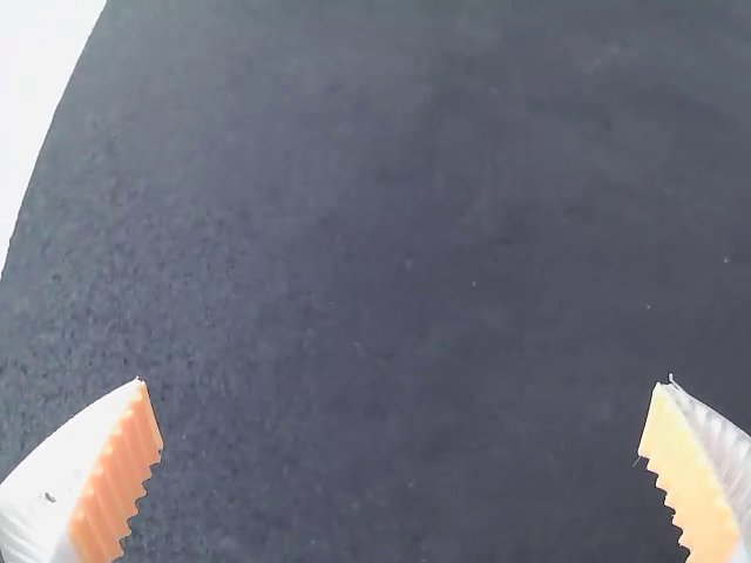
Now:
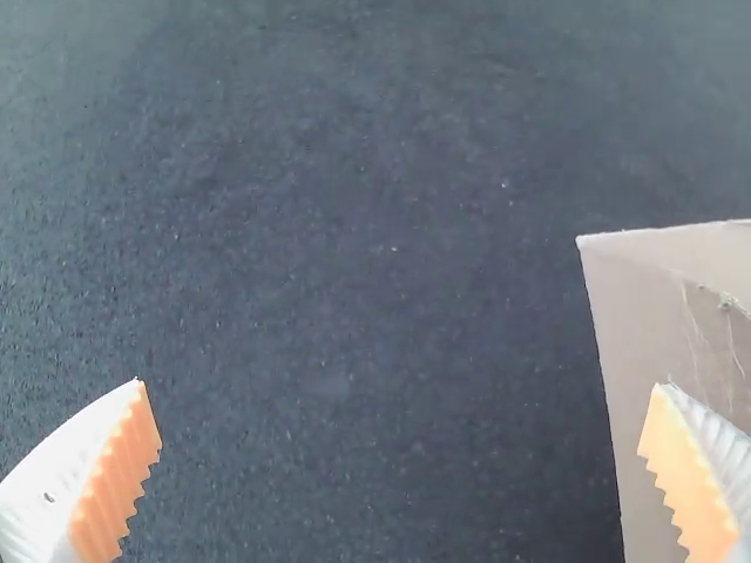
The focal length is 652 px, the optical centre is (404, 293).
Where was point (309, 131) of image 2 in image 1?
[578, 205]
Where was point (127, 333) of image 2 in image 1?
[432, 358]
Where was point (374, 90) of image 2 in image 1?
[626, 174]
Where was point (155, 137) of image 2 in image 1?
[447, 196]
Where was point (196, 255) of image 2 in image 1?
[492, 299]
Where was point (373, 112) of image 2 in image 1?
[627, 192]
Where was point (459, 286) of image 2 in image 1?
[694, 339]
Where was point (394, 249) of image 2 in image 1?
[648, 306]
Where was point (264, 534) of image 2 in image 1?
[539, 525]
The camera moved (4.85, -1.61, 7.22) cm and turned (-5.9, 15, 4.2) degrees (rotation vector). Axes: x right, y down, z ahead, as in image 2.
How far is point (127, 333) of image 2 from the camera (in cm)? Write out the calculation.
In image 1: (432, 358)
Lens distortion: too large to triangulate
Depth ≈ 26.0 cm
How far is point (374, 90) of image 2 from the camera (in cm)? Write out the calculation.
In image 1: (626, 174)
Lens distortion: too large to triangulate
Depth ≈ 34.4 cm
